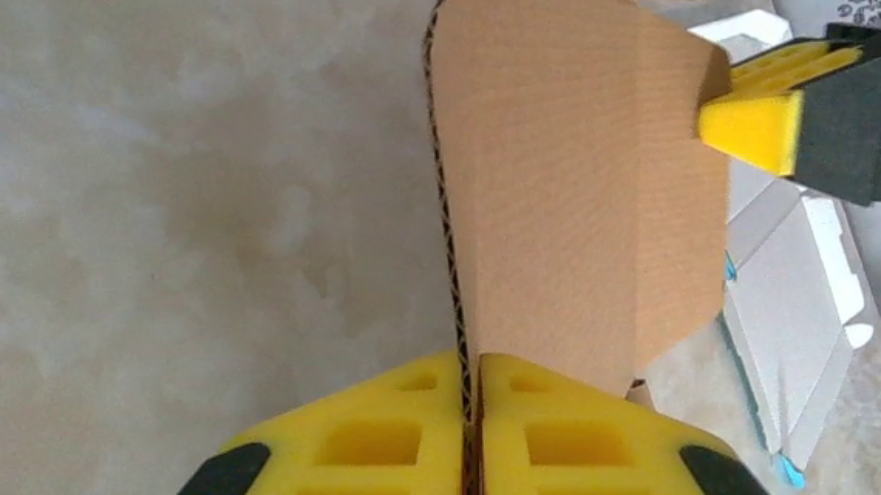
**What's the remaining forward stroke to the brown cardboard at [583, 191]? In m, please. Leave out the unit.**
0.088

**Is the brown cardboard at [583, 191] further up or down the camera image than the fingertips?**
up

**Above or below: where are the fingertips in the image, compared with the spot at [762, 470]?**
above

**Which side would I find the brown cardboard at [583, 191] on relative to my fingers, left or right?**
right

